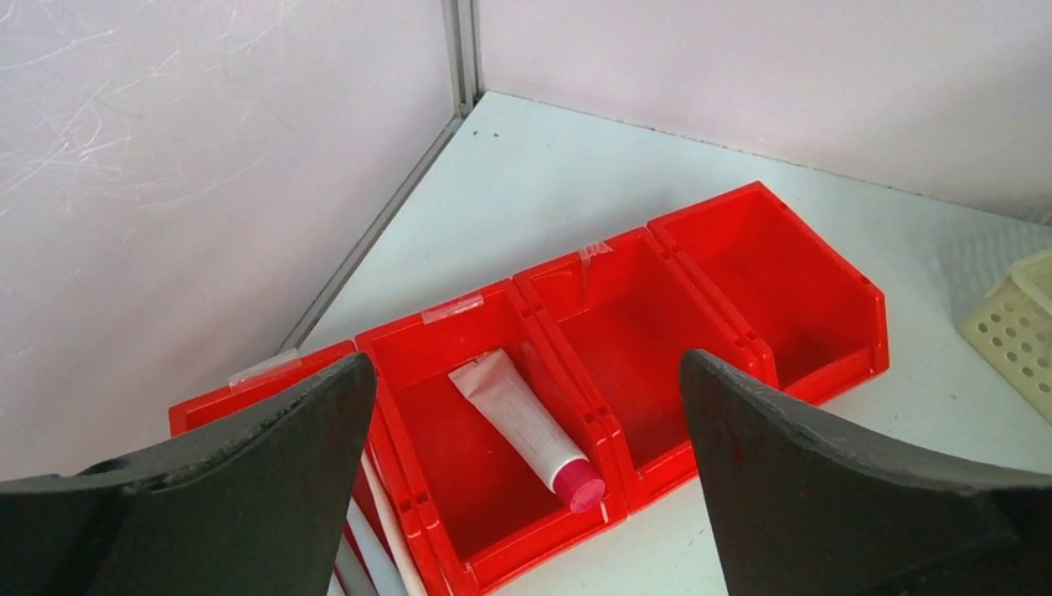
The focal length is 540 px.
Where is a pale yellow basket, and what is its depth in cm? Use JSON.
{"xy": [1006, 329], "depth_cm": 42.4}
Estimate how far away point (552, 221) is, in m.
0.543
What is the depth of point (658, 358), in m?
0.444
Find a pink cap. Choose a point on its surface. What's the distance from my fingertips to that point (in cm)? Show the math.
Where the fingertips would meet: at (523, 367), depth ~ 14.9 cm
Pink cap: at (578, 484), depth ~ 32.1 cm
Forward = object depth - fingertip depth = 32.1 - 14.9 = 17.2 cm
Right of the fingertips ~ 3.1 cm
Down from the fingertips ~ 9.3 cm
Distance = sqrt(forward**2 + right**2 + down**2) = sqrt(17.2**2 + 3.1**2 + 9.3**2) = 19.8 cm
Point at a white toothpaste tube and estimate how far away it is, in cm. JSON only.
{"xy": [488, 379], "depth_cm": 41.4}
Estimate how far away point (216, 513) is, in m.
0.077
